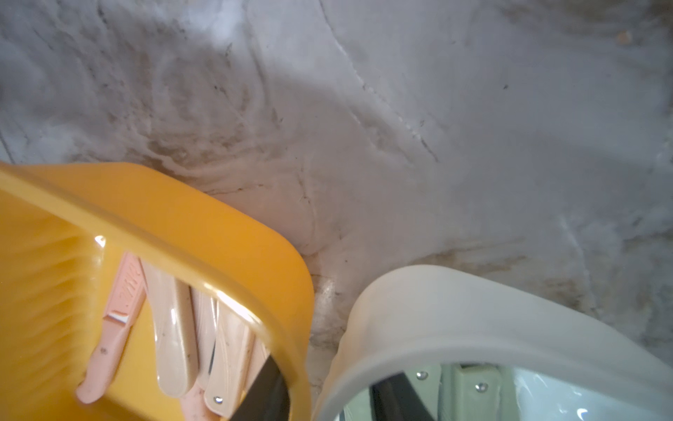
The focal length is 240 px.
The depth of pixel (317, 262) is 134 mm.
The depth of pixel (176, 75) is 117 mm.
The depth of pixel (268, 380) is 69 mm.
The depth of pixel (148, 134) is 128 mm.
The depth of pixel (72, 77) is 126 mm.
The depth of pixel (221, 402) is 140 mm.
